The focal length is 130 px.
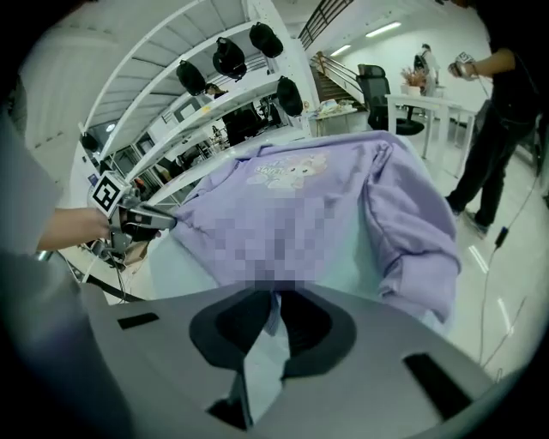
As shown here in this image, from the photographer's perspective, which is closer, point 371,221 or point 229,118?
point 371,221

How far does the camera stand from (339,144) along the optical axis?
0.323 metres

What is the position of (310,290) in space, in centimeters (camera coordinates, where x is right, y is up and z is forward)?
(2.4, -5.2, 8.1)

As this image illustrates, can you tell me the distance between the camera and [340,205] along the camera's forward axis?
165 millimetres

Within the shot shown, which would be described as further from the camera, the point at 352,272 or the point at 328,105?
the point at 328,105

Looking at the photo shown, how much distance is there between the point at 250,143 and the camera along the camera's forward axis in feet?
3.456

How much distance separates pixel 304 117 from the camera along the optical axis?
750 millimetres

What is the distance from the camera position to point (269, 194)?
0.773 feet

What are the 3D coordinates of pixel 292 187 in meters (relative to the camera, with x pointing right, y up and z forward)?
(0.030, 0.054, 0.235)

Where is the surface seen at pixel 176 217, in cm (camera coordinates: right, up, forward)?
(-23.1, -0.3, 25.3)

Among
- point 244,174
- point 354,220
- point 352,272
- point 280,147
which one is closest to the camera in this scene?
point 352,272

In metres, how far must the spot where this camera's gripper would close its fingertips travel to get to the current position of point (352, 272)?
0.080

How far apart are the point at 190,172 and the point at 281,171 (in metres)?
1.244

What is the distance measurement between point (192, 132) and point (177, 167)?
1.329 metres

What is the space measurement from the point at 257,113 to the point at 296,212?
2.327 m

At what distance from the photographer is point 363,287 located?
100mm

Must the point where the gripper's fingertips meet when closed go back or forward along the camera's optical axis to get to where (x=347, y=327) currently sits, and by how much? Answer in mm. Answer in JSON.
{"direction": "back", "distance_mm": 64}

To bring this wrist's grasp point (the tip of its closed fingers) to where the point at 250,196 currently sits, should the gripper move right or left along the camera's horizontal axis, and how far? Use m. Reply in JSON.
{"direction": "left", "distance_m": 0.043}

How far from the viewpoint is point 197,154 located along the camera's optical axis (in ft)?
8.669

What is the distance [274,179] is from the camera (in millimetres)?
282

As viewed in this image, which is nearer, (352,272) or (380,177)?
(352,272)

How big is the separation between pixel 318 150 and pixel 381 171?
198 millimetres

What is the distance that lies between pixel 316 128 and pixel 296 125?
0.685 feet

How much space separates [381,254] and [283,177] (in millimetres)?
232

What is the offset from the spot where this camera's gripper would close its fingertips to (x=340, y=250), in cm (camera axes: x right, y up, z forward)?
(7.5, 1.6, 1.8)

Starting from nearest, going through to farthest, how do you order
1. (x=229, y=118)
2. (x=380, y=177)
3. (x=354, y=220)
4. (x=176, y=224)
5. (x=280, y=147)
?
(x=354, y=220)
(x=380, y=177)
(x=176, y=224)
(x=280, y=147)
(x=229, y=118)

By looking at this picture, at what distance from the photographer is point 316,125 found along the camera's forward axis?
0.932 m
